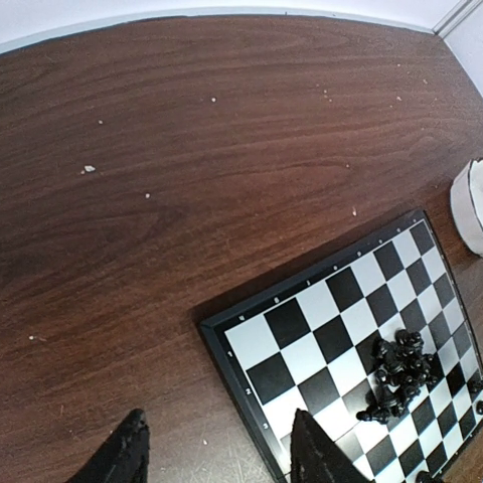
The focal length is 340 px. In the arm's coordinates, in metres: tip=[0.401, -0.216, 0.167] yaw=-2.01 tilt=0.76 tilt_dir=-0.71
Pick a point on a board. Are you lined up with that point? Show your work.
Board: pixel (292, 347)
Where the gripper would land, going straight down: (168, 383)
Error right in the image: about 0.093 m
Error up in the image: about 0.027 m
Image right, in the arm's axes = (cos(yaw), sin(yaw)) = (cos(-2.01), sin(-2.01)) = (-0.425, -0.905)
Image up, in the arm's axes = (-sin(yaw), cos(yaw)) = (0.905, -0.425)
Move = error right * image right + error up * image up = 0.093 * (-0.425, -0.905) + 0.027 * (0.905, -0.425) = (-0.015, -0.096) m
New position = tip + move = (0.401, -0.216) + (-0.015, -0.096) = (0.386, -0.312) m
Distance to move = sqrt((-0.015)^2 + (-0.096)^2) = 0.097 m
Lined up (within 0.02 m)? 0.097 >= 0.02, so no
